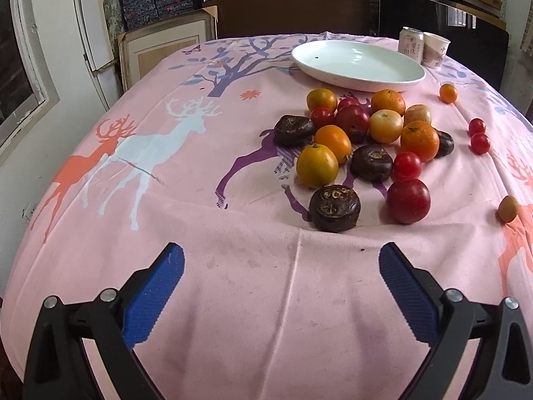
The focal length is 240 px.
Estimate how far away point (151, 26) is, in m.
1.011
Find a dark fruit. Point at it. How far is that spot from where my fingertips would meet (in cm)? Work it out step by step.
Where the fingertips would meet: at (280, 241), depth ≈ 13.1 cm
Dark fruit: at (335, 209), depth ≈ 17.3 cm
Forward = object depth - fingertip depth = 17.3 - 13.1 = 4.2 cm
Right of the fingertips ≈ 4.1 cm
Down from the fingertips ≈ -1.3 cm
Total distance = √(forward² + right² + down²) = √(4.2² + 4.1² + (-1.3)²) = 6.0 cm
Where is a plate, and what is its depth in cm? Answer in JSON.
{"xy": [358, 66], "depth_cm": 43.2}
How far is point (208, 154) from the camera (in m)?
0.256
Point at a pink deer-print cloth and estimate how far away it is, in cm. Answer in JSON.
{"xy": [176, 218], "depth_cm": 19.2}
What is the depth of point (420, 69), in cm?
36.4
